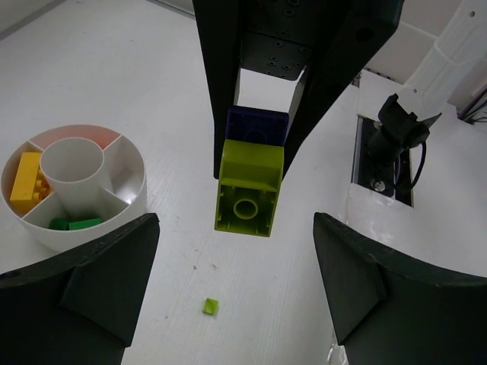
Towing the lime-green brick at <251, 167> and the yellow brick at <31, 188> away from the lens together, is the lime-green brick at <251, 167> the trailing one?
a) no
b) yes
b) yes
To set a sponge in the same half of the image as the yellow brick at <31, 188>, should the robot put it in the right or left half?
a) left
b) right
a) left
Is 'go left' good advice for getting the gripper to the yellow brick at <31, 188>, judging by the camera view?
a) no
b) yes
b) yes
If someone said the lime-green brick at <251, 167> is nearer the camera than the yellow brick at <31, 188>, would they be wrong or right?
a) right
b) wrong
a) right
